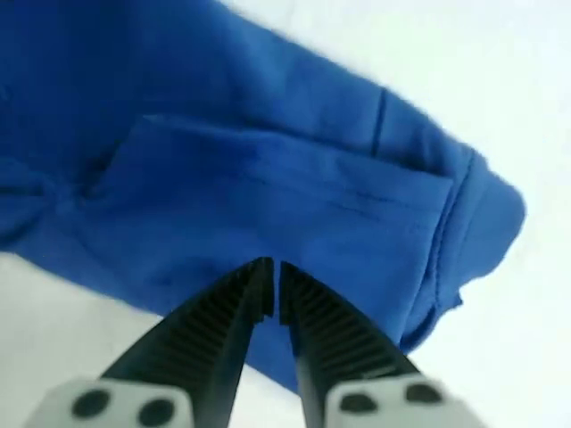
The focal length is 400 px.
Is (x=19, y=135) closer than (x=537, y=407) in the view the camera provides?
Yes

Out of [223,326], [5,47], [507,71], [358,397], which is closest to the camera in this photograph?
[358,397]

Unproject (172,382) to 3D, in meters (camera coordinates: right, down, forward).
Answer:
(-0.024, 0.033, 0.080)

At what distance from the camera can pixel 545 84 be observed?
0.542 ft

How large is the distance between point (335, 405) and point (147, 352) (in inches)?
1.67

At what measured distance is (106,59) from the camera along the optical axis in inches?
5.27

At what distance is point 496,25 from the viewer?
0.160m

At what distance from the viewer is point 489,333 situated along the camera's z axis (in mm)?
174

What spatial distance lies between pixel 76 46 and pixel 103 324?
0.326 ft

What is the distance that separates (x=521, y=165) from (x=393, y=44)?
7.3cm

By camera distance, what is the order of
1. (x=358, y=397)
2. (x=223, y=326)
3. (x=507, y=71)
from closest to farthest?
(x=358, y=397), (x=223, y=326), (x=507, y=71)

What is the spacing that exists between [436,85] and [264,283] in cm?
10.4

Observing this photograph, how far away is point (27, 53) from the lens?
13.3 centimetres

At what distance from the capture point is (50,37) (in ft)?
0.435

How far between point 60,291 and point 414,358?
0.143m

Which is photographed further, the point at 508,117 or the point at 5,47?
the point at 508,117

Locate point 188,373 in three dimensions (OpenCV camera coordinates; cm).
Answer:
(-2.2, 3.3, 8.3)

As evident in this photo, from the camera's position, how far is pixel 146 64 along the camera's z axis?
13.5 cm

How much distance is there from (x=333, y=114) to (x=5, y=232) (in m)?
0.120

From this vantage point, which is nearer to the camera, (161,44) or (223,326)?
(223,326)

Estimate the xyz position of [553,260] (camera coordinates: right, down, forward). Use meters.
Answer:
(0.112, 0.020, 0.175)

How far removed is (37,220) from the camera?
13.7cm

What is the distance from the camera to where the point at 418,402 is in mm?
73
